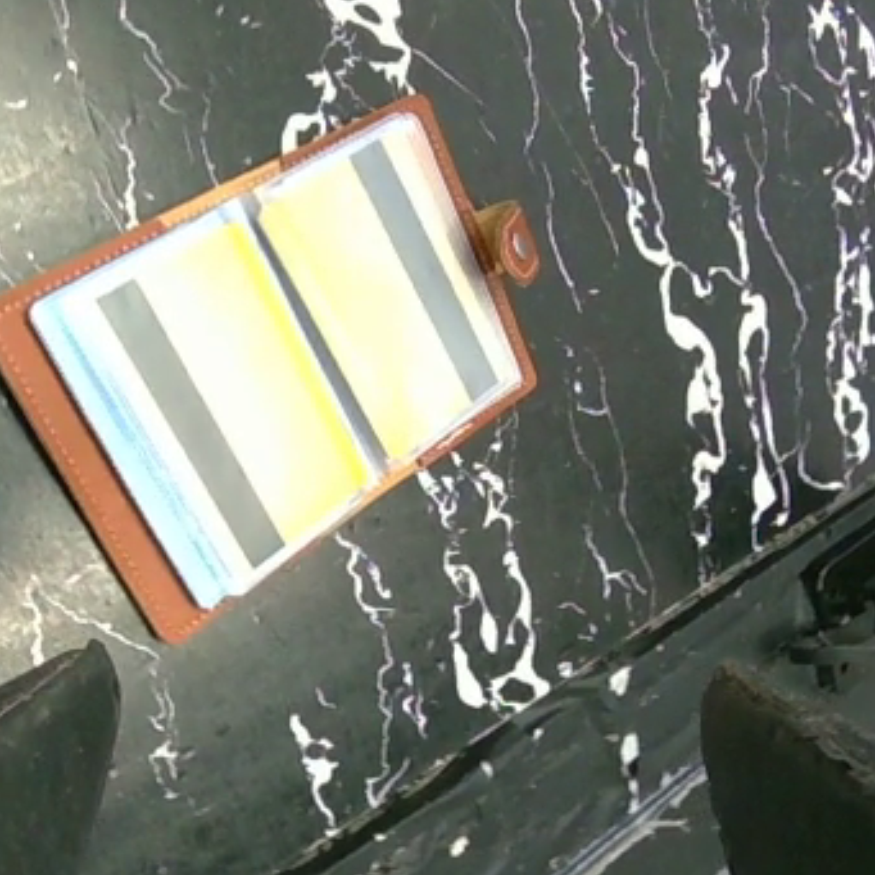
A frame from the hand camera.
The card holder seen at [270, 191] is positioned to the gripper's left.
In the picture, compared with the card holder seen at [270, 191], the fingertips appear lower.
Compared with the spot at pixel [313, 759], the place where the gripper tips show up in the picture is higher.
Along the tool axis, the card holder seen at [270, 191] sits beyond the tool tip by 17.8 centimeters.
